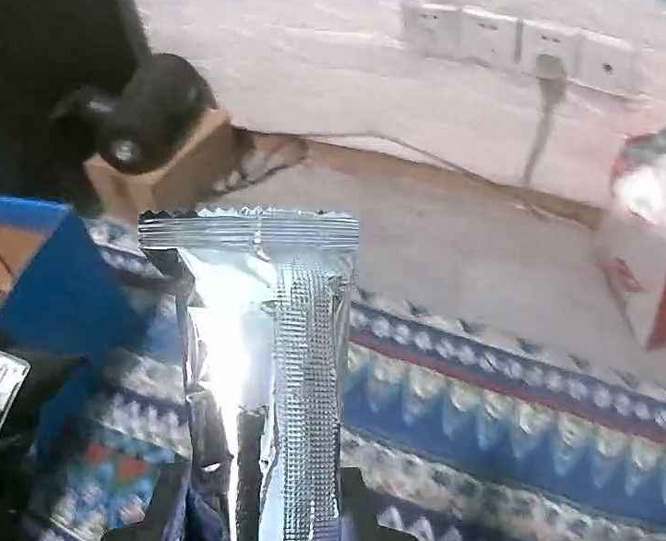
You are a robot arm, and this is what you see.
1. What's the depth to the patterned cloth at (609, 475)? Use centimeters. Round it.
29
2. Say which is more distant from the camera: the spot at (539, 459) or the silver packet at (267, 531).
spot at (539, 459)
3. Does the spot at (260, 54) lie beyond 200 cm of the camera?
no
4. Determine whether the spot at (194, 168) or the spot at (292, 6) is closer to the camera.
spot at (292, 6)
5. camera to the spot at (263, 390) distance pls
Use centimeters. Round it.
10
